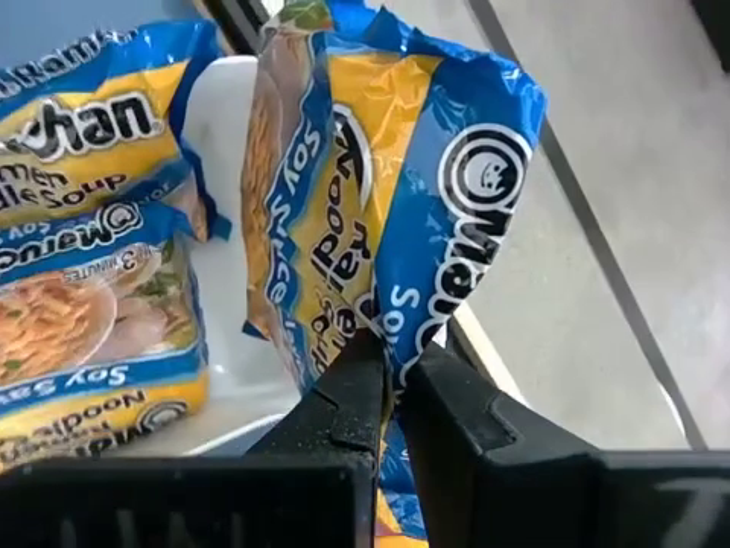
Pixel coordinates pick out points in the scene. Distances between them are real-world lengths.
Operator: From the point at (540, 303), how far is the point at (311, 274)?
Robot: Just about 147.5 cm.
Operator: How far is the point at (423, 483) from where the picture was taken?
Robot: It's about 8.4 cm away.
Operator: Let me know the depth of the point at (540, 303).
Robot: The point at (540, 303) sits about 148.8 cm away.
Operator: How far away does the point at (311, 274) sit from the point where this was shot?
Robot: About 11.6 cm from the camera.
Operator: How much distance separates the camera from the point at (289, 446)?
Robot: Depth: 6.0 cm.
